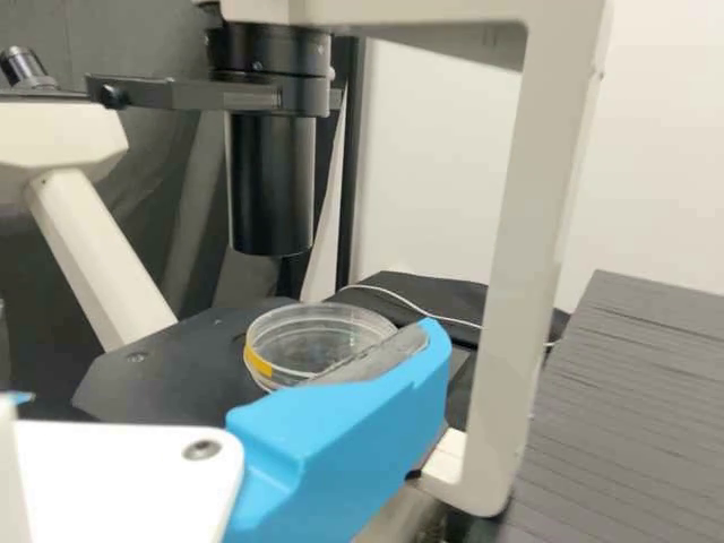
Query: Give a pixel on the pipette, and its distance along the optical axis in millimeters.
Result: I don't see a pipette.
Query: Tell me the distance from the camera to the black condenser. No need to be exact. Tell me briefly.
Result: 238 mm from the camera.
Query: What is the distance between the camera and the surface at <519, 341>? No need to be exact. Tell me briefly.
Result: About 200 mm from the camera.
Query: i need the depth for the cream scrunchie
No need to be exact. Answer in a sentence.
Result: I don't see the cream scrunchie anywhere in the frame.
Query: What's the depth to the surface at <678, 123>? No need to be exact. Tell me briefly.
Result: About 697 mm.
